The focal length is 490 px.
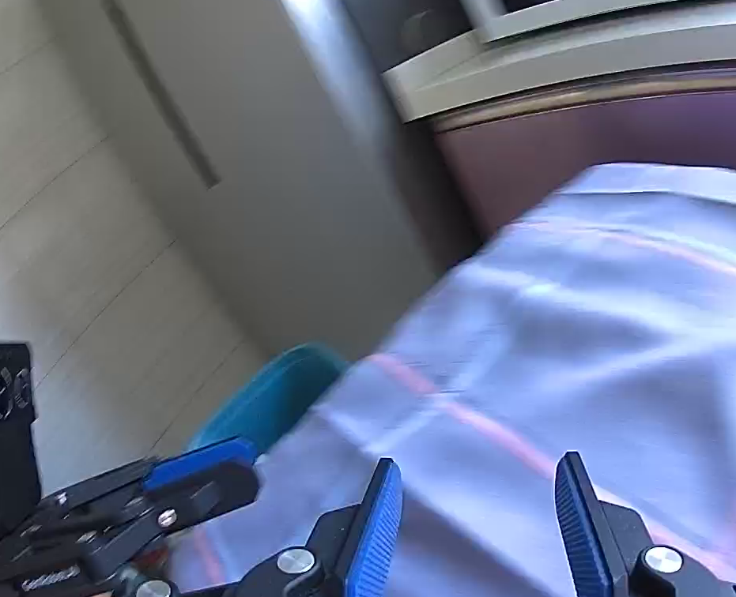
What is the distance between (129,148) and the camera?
1.214 meters

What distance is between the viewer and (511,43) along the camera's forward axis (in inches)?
27.99

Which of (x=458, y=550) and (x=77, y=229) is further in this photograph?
(x=77, y=229)

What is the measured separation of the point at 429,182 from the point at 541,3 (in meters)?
0.356

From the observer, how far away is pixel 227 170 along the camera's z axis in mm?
964

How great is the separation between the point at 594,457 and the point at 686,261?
0.442 feet

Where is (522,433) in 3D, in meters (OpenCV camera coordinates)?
(0.069, 0.061, 0.206)

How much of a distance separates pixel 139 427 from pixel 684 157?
152.9cm

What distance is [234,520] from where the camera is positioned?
0.869 feet

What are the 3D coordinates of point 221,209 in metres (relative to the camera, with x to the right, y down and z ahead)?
(-0.350, -0.211, 1.099)

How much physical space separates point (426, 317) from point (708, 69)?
0.417 meters

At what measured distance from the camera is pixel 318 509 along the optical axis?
9.30 inches

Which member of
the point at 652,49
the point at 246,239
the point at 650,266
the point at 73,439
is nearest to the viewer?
the point at 650,266

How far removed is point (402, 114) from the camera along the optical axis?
2.310ft

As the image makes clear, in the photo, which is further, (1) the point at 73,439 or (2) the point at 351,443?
(1) the point at 73,439

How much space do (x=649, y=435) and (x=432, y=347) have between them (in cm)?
14.4

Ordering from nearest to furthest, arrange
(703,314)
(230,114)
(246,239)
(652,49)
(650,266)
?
(703,314), (650,266), (652,49), (230,114), (246,239)

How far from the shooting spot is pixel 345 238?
86.6 cm

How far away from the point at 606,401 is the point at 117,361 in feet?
4.745

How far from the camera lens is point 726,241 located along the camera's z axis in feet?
0.730

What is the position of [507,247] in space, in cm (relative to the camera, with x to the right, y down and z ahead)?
(9.8, -3.7, 33.6)

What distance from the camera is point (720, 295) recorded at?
0.649ft

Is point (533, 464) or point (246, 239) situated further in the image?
point (246, 239)
